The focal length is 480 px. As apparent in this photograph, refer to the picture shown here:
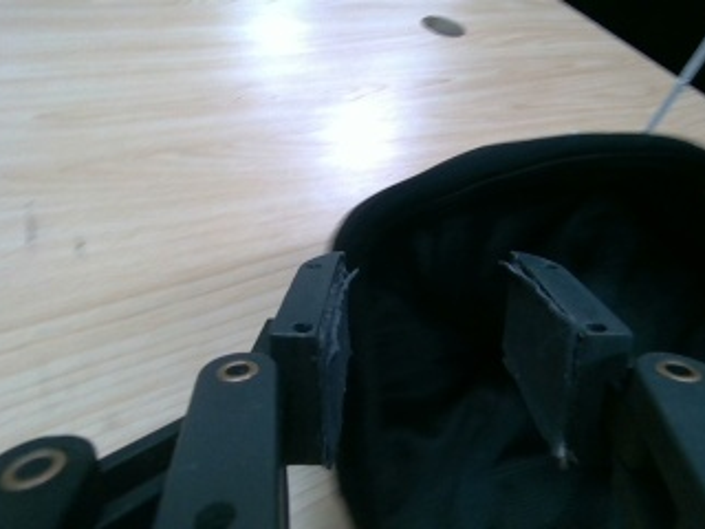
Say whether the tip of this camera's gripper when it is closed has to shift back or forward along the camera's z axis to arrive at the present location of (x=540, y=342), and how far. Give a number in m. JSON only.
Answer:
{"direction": "back", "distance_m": 0.025}

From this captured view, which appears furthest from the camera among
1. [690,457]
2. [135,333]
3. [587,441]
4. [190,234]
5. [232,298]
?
[190,234]

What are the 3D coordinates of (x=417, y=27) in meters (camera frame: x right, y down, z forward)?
(0.069, -0.251, 0.502)

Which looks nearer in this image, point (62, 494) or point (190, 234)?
point (62, 494)

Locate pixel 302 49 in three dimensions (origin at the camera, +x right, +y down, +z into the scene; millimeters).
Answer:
(-43, -190, 425)

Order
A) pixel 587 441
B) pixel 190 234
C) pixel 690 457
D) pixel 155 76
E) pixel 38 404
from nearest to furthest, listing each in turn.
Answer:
1. pixel 690 457
2. pixel 587 441
3. pixel 38 404
4. pixel 190 234
5. pixel 155 76

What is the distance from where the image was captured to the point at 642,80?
1.691ft

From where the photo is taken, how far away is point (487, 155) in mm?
138

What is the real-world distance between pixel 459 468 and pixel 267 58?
35.4cm

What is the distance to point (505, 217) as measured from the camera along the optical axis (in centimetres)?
15.3

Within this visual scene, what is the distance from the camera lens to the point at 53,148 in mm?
293

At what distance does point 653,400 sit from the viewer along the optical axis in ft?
0.197

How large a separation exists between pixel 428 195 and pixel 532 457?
0.397ft

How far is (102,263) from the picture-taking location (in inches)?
9.65

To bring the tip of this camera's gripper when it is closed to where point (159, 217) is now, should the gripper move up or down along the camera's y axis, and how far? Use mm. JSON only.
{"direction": "up", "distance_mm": 34}

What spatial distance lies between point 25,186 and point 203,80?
15.3 cm

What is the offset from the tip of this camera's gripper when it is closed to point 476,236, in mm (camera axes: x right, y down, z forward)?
(26, -17, 45)

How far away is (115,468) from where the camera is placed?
0.063 m

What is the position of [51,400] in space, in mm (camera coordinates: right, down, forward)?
(-121, 55, 198)

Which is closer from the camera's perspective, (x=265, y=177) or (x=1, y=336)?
(x=1, y=336)

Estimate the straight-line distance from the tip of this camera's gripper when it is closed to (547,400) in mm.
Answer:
39

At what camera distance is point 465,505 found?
179 millimetres

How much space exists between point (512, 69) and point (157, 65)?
331 millimetres

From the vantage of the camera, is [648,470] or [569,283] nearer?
[648,470]

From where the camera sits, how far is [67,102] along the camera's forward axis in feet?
1.062

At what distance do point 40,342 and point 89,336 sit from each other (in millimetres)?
19
